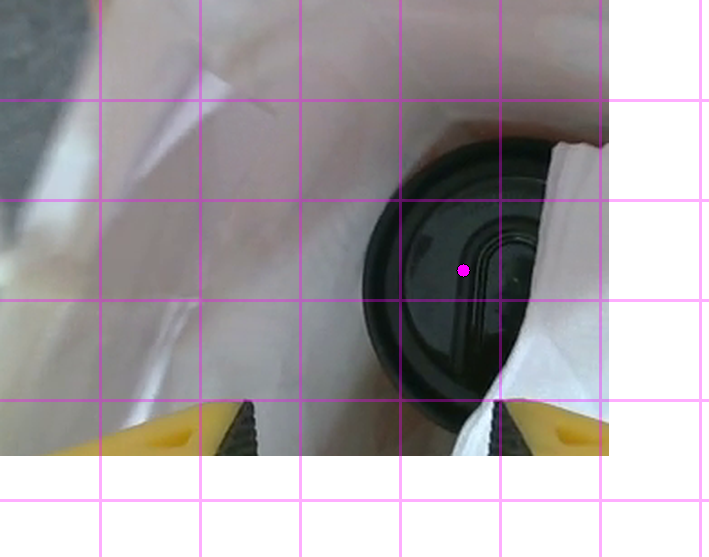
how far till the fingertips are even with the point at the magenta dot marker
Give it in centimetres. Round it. Looks like 10 centimeters.
